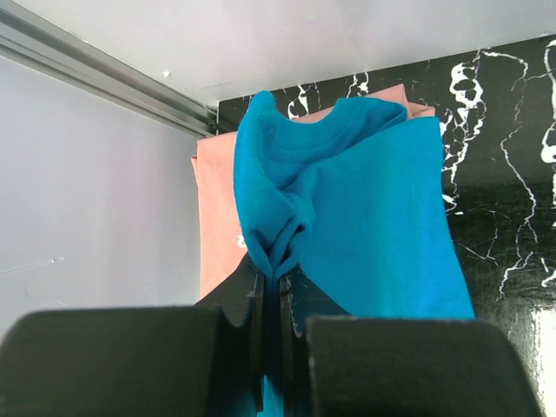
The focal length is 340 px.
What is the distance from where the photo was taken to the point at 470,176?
0.298m

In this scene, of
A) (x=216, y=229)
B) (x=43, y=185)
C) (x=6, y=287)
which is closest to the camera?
(x=6, y=287)

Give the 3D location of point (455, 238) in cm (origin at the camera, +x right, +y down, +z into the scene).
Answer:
(15.7, 2.4, 29.9)

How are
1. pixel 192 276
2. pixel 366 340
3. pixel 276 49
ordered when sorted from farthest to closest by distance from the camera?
1. pixel 192 276
2. pixel 276 49
3. pixel 366 340

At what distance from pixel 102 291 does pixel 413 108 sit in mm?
342

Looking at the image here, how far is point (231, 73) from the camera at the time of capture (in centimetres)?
35.0

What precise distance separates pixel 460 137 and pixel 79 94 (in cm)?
34.9

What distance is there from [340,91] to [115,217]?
265 mm

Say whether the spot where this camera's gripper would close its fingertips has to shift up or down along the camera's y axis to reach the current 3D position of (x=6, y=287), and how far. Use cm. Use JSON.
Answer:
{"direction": "down", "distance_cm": 3.8}

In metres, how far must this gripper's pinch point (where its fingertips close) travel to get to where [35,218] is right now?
0.230

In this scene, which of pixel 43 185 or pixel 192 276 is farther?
pixel 192 276

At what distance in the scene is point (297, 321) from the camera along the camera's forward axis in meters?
0.071

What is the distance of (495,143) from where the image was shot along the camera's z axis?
0.292 m

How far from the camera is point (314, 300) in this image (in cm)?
8.7

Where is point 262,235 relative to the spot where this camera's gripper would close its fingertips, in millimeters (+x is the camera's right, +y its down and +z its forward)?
(-3, -11, -38)

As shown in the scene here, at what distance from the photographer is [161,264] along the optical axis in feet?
1.288

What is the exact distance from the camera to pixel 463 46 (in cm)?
29.9

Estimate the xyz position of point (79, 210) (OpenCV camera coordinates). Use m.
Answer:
(-0.181, -0.001, 0.305)

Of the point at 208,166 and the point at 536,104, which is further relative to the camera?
the point at 208,166

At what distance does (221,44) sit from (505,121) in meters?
0.255

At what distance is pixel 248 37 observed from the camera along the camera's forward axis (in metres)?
0.287

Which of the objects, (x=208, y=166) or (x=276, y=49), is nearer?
(x=276, y=49)

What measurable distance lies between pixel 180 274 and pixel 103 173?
0.155 metres

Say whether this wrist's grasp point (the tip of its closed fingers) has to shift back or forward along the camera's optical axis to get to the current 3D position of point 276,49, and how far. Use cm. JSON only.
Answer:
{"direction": "forward", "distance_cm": 15.6}

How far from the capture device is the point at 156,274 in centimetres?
38.7

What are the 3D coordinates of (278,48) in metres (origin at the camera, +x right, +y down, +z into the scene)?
(-0.001, -0.147, 0.302)

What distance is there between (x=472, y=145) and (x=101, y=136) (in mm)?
345
